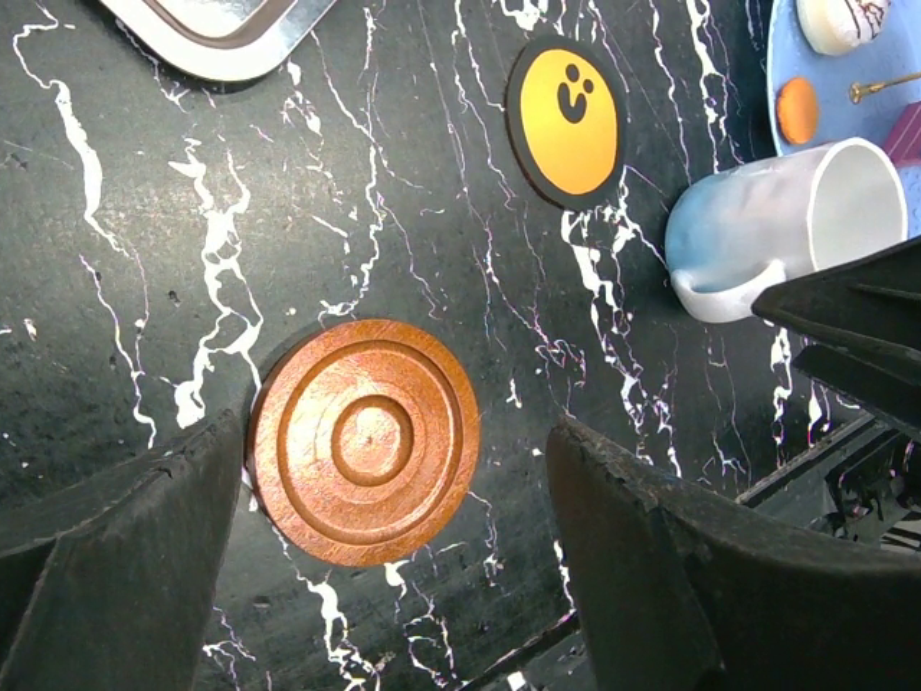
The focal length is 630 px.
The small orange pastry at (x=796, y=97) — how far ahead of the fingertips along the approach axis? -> 30.1 cm
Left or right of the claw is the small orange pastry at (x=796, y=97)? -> right
